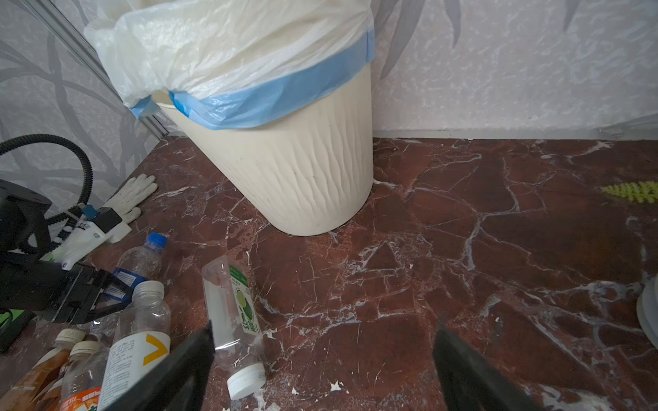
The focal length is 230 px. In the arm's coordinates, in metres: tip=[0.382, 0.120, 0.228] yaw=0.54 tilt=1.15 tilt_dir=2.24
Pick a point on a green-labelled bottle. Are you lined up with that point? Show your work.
Green-labelled bottle: pixel (235, 312)
Spot straight below the gripper: (371, 377)
Gap right in the image: about -0.149 m
Gap up in the image: about 0.061 m
Image right, in the arm's axes = (cos(yaw), sin(yaw)) = (cos(0.54), sin(0.54)) = (0.858, 0.514)
Image up, in the arm's axes = (-sin(yaw), cos(yaw)) = (-0.514, 0.858)
Move = gap right * image right + gap up * image up = -0.149 * (0.858, 0.514) + 0.061 * (-0.514, 0.858) = (-0.159, -0.024) m
Goal = tip + move = (0.382, 0.120) + (-0.159, -0.024) = (0.223, 0.096) m
Distance to move = sqrt((-0.159)^2 + (-0.024)^2) = 0.161 m
Lined up (within 0.02 m)? 0.161 >= 0.02, so no
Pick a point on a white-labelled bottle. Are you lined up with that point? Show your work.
White-labelled bottle: pixel (139, 341)
Spot straight below the gripper: (371, 377)
Gap right in the image: about -0.281 m
Gap up in the image: about 0.039 m
Image right, in the arm's axes = (cos(yaw), sin(yaw)) = (cos(0.54), sin(0.54)) = (0.858, 0.514)
Image up, in the arm's axes = (-sin(yaw), cos(yaw)) = (-0.514, 0.858)
Move = gap right * image right + gap up * image up = -0.281 * (0.858, 0.514) + 0.039 * (-0.514, 0.858) = (-0.261, -0.111) m
Goal = tip + move = (0.382, 0.120) + (-0.261, -0.111) = (0.121, 0.009) m
Distance to move = sqrt((-0.261)^2 + (-0.111)^2) = 0.284 m
Lined up (within 0.02 m)? 0.284 >= 0.02, so no
